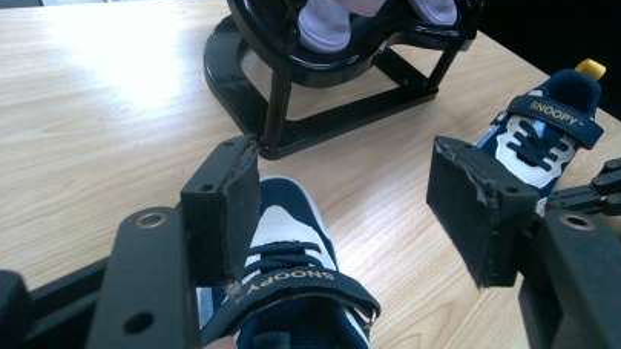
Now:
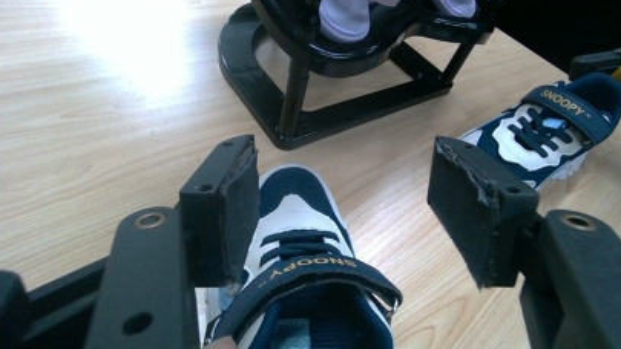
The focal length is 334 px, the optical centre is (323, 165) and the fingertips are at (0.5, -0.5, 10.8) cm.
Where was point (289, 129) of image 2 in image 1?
[274, 139]
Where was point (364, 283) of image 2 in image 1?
[342, 296]
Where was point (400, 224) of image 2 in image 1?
[387, 231]
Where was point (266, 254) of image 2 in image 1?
[247, 267]
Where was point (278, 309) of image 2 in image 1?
[254, 325]
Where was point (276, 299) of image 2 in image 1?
[253, 314]
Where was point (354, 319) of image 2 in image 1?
[333, 332]
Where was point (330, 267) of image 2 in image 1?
[307, 280]
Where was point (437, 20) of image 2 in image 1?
[418, 28]
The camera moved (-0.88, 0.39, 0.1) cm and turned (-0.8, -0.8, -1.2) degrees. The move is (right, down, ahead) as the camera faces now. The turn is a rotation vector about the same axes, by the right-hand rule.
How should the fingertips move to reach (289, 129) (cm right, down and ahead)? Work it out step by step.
Same point in image 1: (274, 139)
Lens distortion: small, but the parallax is too slight for a reliable depth
Depth by eye ≈ 29.7 cm
Right of the camera = (x − centre x) × depth / focal length = (289 − 323) × 29.7 / 334 = -3.0 cm
Down from the camera = (y − centre y) × depth / focal length = (129 − 165) × 29.7 / 334 = -3.2 cm
Offset = (right, down, depth) − fingertips = (-3.0, -3.2, 29.7) − (0.5, -0.5, 10.8) = (-3.5, -2.7, 18.9) cm
Between the fingers? no
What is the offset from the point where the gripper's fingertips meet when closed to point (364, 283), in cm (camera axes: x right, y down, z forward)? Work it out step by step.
Same point in image 1: (342, 296)
Lens distortion: small
With the camera's turn undone = (342, 296) rotated by (0.8, 0.8, 1.2) degrees = (344, 291)
Parallax in x = 344 − 364 = -20 px
Pixels from centre = 344 − 323 = 21 px
Depth = (focal length × move right − pixels from centre × move ahead) / parallax = (334 × (-0.88) − 21 × 0.1) / (-20) = (-293.92 − 2.1) / (-20) = -296.02 / (-20) = 14.8 cm
Right of the camera = (x − centre x) × depth / focal length = (364 − 323) × 14.8 / 334 = 1.8 cm
Down from the camera = (y − centre y) × depth / focal length = (283 − 165) × 14.8 / 334 = 5.2 cm
Offset = (right, down, depth) − fingertips = (1.8, 5.2, 14.8) − (0.5, -0.5, 10.8) = (1.3, 5.7, 4.0) cm
Between the fingers? no
